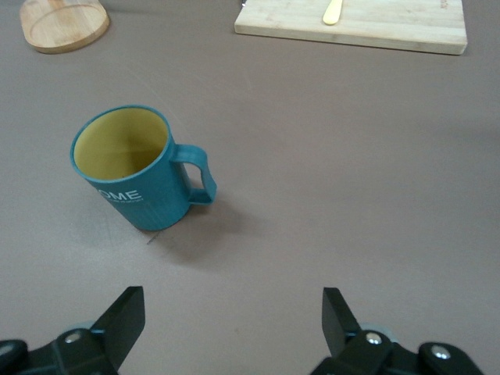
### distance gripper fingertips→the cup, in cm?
roughly 20.8 cm

